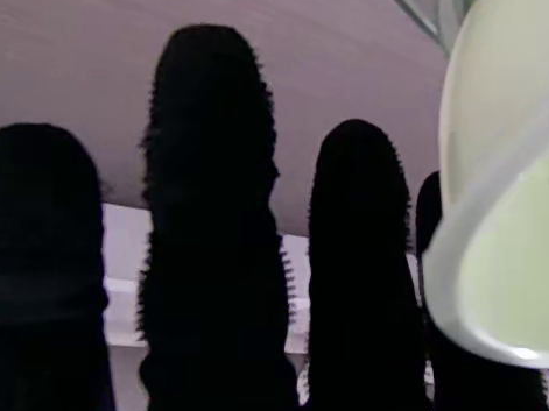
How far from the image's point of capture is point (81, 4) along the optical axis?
28.0cm

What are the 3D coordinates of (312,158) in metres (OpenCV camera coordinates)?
(0.027, -0.031, 0.417)

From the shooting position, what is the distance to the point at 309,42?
1.031ft

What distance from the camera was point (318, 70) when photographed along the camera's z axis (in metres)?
0.33

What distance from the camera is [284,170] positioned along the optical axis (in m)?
0.43

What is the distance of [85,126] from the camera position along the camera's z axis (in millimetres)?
362

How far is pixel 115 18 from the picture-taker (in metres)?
0.29

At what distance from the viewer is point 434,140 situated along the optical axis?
1.335 feet

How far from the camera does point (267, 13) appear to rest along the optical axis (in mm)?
293

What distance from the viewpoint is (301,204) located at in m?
0.48
